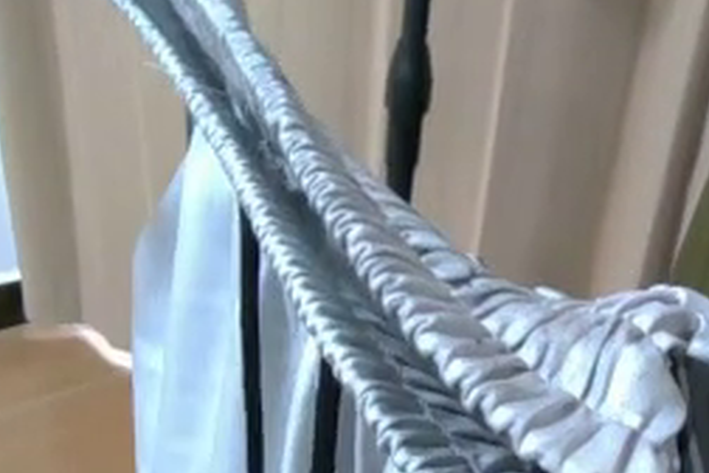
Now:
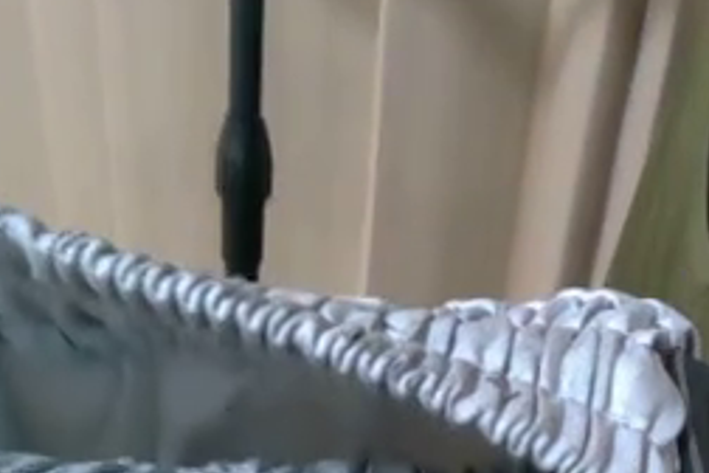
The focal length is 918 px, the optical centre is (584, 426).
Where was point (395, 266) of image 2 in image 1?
[515, 185]
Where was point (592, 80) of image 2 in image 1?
[696, 20]
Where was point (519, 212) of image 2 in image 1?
[625, 139]
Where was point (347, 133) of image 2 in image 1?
[478, 70]
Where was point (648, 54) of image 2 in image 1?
out of view
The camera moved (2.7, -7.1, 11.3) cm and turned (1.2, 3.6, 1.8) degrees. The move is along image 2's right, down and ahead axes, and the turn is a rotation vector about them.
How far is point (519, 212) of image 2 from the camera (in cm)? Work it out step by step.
In image 1: (625, 139)
Lens distortion: small
Without the rotation = (625, 139) rotated by (-1.2, -3.6, -1.8) degrees = (559, 160)
Disparity in y = 160 - 212 = -52 px
Pixels from centre = 160 - 426 = -266 px
Depth = (focal length × move down - pixels from centre × move ahead) / disparity = (918 × (-7.1) - (-266) × 11.3) / (-52) = (-6517.8 - (-3005.8)) / (-52) = -3512 / (-52) = 67.5 cm
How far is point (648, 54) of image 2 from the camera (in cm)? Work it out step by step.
In image 1: out of view, so can't triangulate
Depth by eye ≈ 57.6 cm
